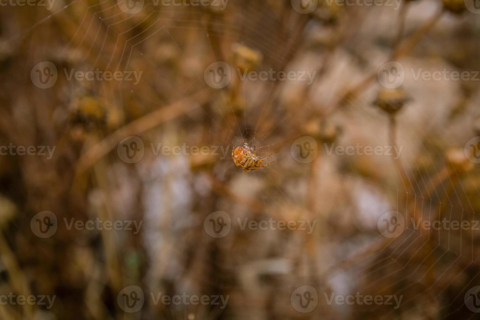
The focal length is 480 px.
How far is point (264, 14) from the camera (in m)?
0.207
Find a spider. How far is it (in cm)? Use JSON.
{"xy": [248, 159], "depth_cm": 16.0}
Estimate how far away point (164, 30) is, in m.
0.221
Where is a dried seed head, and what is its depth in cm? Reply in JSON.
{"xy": [391, 100], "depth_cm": 15.7}
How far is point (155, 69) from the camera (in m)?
0.219
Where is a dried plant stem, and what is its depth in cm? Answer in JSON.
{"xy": [139, 128], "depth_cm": 18.6}
